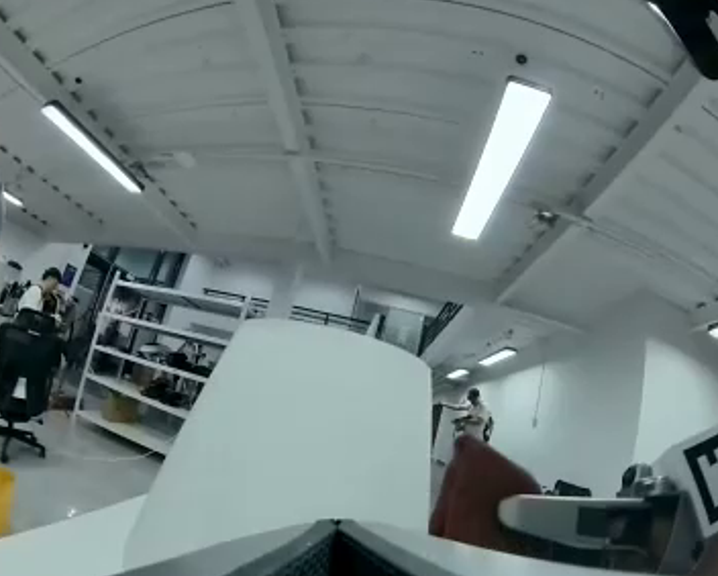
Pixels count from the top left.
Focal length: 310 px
- How much distance lies between the point at [249, 344] and the shade at [288, 438], point to point?
- 0.06 m
- Along the viewing direction, how far away is the point at [135, 448]?
- 2.51 m
- which is nearer, the shade at [288, 438] or the point at [421, 180]
- the shade at [288, 438]
- What distance separates the point at [229, 566] from the camera?
- 0.06 m
- Distance of the point at [423, 207] from the lens?
- 2.76 m
- Is the point at [561, 174] farther from the camera than the point at [249, 344]? Return a boolean.
- true
- The point at [105, 417] is how far from the camera?
- 2.64 m
